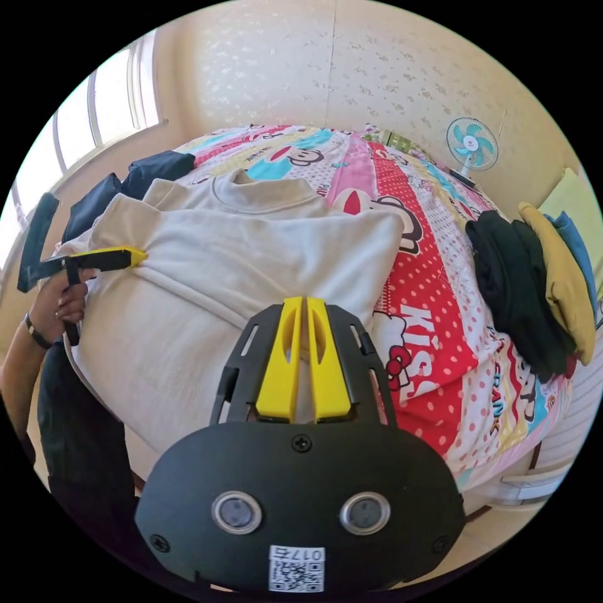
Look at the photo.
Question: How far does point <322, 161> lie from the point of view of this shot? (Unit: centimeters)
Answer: 49.5 cm.

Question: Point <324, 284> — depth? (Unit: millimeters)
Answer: 206 mm.

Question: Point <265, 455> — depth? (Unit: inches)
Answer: 1.6 in.

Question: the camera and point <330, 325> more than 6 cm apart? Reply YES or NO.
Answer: YES.

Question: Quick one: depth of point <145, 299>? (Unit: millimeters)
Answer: 178 mm.

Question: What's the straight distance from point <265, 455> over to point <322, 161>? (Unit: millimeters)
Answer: 729 mm.

